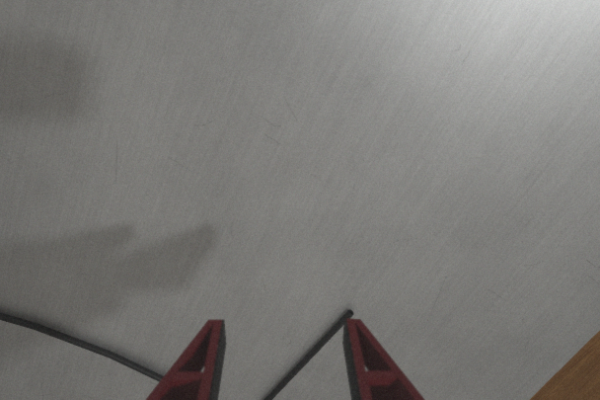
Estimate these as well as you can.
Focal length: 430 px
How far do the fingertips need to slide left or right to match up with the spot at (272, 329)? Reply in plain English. The side offset from the fingertips to the spot at (272, 329) works out to 0.6 centimeters left.
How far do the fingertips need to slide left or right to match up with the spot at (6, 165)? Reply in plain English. The side offset from the fingertips to the spot at (6, 165) works out to 12.3 centimeters left.
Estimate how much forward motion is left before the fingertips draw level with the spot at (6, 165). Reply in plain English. Measured along the approach axis, the fingertips are short of the spot at (6, 165) by 9.0 centimeters.
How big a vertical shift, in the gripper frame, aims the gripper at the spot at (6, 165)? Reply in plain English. In the gripper's frame, the spot at (6, 165) sits relative to its pointing line, up or down, at 0.6 centimeters up.
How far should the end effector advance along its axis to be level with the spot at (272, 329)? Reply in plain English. Measured along the approach axis, the fingertips are short of the spot at (272, 329) by 8.5 centimeters.
